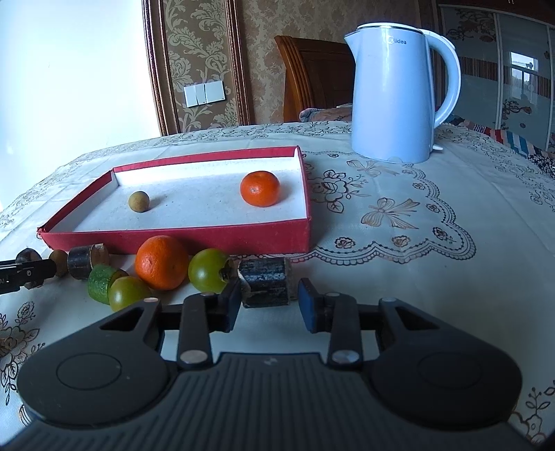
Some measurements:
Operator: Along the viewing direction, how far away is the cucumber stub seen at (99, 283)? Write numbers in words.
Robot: One hundred sixty-five millimetres
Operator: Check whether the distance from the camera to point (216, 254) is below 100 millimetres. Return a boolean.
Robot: False
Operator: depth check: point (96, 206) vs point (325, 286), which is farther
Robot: Point (96, 206)
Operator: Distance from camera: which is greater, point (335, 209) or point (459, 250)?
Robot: Point (335, 209)
